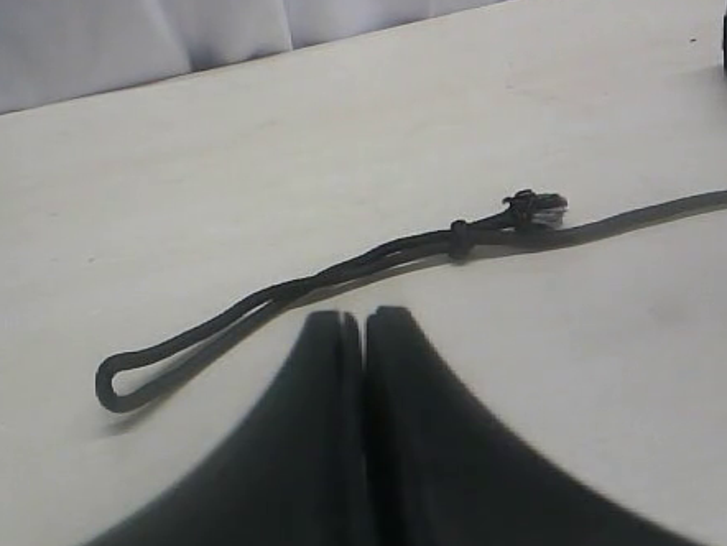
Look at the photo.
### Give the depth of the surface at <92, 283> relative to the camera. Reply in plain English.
The camera is 45.6 centimeters from the surface at <92, 283>.

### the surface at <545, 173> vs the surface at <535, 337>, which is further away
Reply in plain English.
The surface at <545, 173> is deeper.

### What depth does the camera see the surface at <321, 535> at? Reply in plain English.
6.3 centimeters or so.

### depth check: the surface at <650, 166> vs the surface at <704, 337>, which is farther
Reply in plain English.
The surface at <650, 166>, by depth.

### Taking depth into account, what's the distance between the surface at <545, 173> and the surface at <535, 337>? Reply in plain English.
13.6 centimeters or so.

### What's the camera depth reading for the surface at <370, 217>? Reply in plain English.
It's about 46.6 centimeters away.

